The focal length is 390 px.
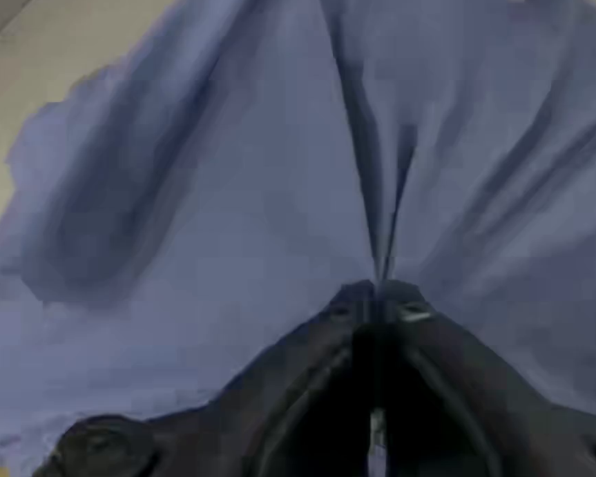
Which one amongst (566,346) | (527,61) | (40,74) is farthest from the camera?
(40,74)

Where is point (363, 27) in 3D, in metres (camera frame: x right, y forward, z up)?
(0.035, 0.195, 0.117)

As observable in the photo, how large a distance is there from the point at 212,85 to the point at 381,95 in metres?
0.093

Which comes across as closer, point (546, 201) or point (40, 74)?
point (546, 201)

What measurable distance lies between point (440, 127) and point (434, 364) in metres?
0.130

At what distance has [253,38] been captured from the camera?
0.205 meters

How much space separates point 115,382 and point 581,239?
21.9 centimetres

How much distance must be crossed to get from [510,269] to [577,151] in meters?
0.073

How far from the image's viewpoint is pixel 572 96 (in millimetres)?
161

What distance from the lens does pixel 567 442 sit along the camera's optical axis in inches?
1.96

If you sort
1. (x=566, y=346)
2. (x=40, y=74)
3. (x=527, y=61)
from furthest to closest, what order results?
(x=40, y=74), (x=527, y=61), (x=566, y=346)

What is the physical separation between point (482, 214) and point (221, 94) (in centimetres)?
14.6

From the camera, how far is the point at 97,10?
23.9cm

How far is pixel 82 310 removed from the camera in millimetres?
181

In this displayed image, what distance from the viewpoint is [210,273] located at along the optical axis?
0.584 feet

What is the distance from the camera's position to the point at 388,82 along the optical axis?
183 millimetres

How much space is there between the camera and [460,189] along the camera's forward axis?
161 millimetres

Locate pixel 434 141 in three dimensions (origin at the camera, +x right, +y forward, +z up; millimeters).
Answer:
(63, 170, 44)

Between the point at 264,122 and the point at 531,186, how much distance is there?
0.440 ft

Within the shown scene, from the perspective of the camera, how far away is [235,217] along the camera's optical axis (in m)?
0.184

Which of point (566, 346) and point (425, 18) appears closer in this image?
point (566, 346)

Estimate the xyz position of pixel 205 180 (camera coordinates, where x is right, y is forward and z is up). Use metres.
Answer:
(-0.046, 0.192, 0.027)
